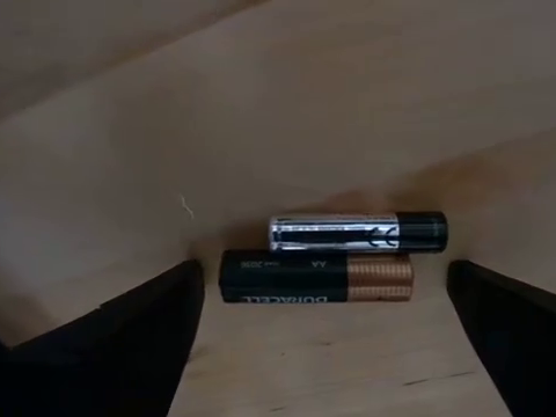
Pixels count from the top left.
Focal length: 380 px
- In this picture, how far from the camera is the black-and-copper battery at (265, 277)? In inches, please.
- approx. 3.5 inches
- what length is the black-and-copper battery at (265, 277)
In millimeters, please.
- approx. 45 millimeters
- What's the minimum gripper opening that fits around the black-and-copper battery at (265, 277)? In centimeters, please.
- approx. 1.2 centimeters
